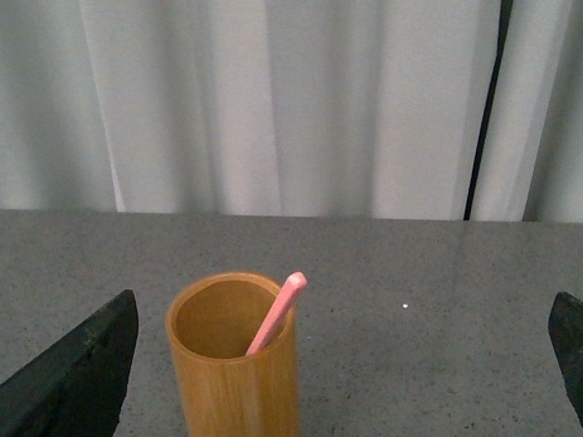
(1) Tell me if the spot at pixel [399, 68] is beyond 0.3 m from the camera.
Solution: Yes.
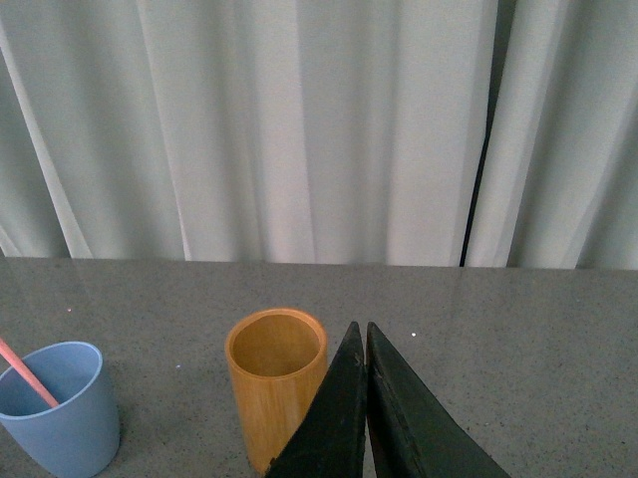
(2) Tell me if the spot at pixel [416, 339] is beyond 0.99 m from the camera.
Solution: No.
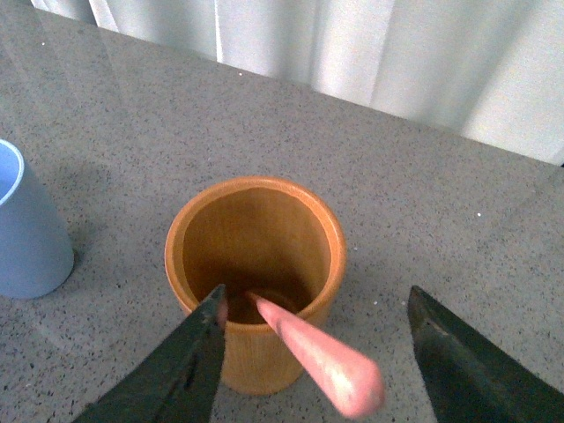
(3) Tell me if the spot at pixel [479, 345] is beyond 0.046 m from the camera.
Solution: Yes.
